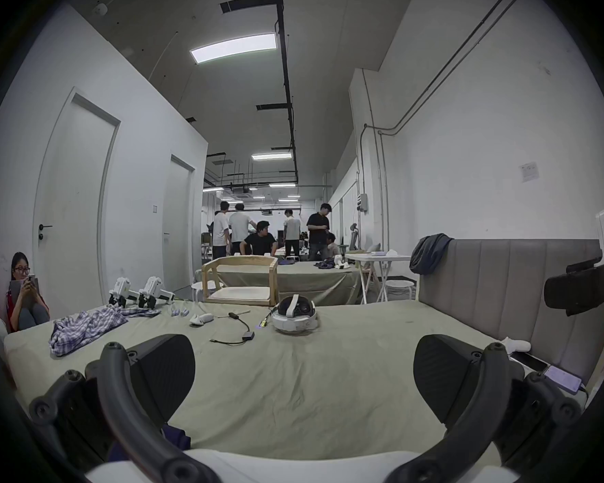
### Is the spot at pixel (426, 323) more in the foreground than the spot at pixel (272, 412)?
no

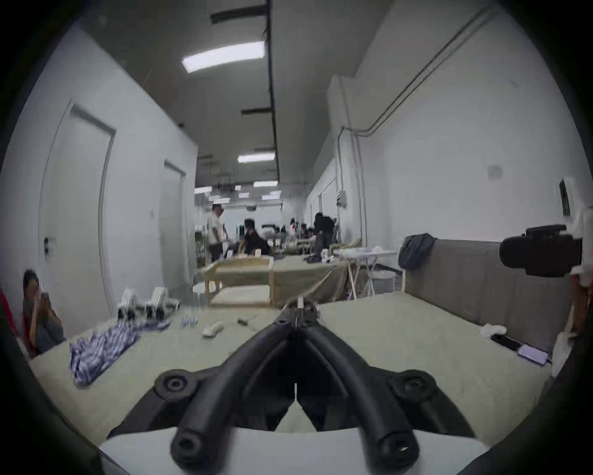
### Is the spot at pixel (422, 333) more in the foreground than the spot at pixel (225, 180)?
yes

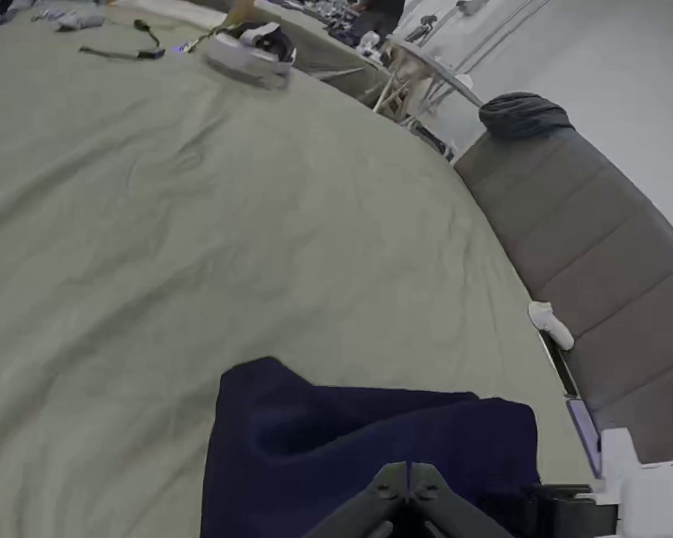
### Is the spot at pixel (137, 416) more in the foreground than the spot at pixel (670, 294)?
yes

